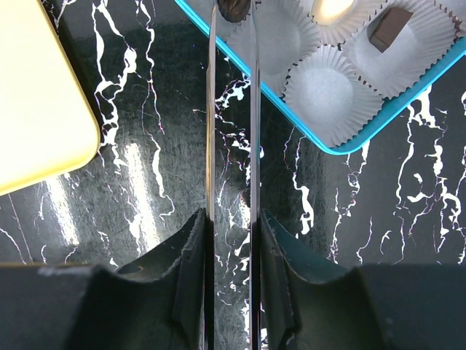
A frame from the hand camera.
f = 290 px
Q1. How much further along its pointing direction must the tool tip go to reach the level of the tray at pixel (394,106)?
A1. 98 mm

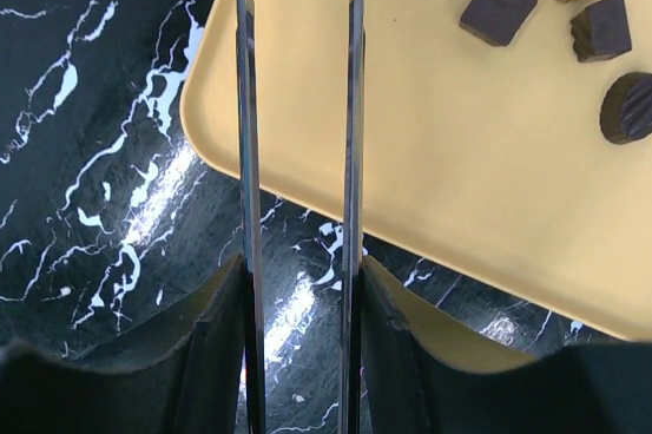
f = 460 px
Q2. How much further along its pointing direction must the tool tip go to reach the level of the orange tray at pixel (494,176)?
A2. 87 mm

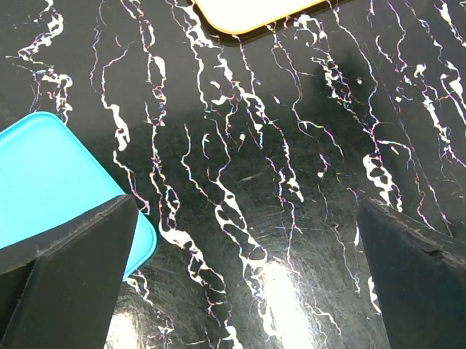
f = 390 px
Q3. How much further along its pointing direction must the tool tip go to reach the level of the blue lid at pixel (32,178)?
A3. 140 mm

